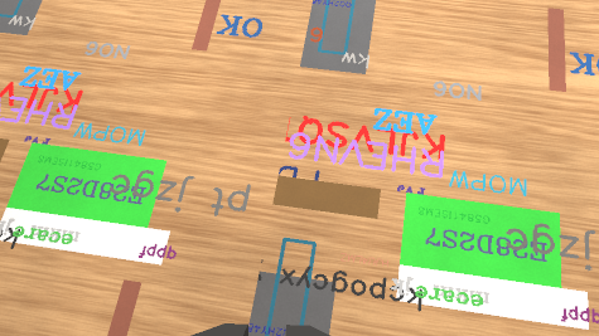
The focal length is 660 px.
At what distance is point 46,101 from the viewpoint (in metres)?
0.278

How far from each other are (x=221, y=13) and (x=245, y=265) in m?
0.123

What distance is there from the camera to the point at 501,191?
25.5cm

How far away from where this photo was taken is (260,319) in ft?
0.760

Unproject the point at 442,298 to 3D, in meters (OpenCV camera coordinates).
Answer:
(0.051, 0.046, 0.235)

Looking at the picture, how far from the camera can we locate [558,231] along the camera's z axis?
0.809ft

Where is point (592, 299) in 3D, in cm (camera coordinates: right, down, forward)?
(10.3, 4.7, 23.4)

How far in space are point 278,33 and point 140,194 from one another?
9.6 centimetres

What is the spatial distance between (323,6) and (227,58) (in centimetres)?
5.1

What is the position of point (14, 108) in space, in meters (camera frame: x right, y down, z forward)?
(-0.121, -0.025, 0.277)

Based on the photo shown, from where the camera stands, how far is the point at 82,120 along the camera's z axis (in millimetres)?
273

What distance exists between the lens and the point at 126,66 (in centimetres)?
28.7

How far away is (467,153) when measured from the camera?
0.864 feet

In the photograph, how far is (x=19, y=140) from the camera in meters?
0.269

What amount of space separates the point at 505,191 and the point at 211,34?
14.3 cm

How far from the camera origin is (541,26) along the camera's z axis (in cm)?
29.4
